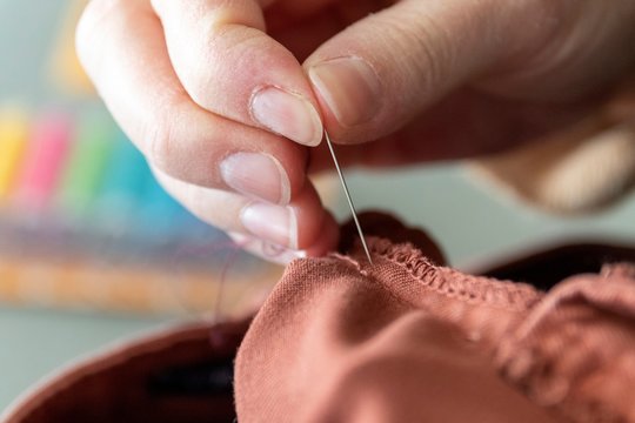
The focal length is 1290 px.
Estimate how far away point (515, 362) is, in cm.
17.8
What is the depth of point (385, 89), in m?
0.234
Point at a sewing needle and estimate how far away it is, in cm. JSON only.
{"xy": [348, 196], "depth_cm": 21.8}
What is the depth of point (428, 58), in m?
0.242
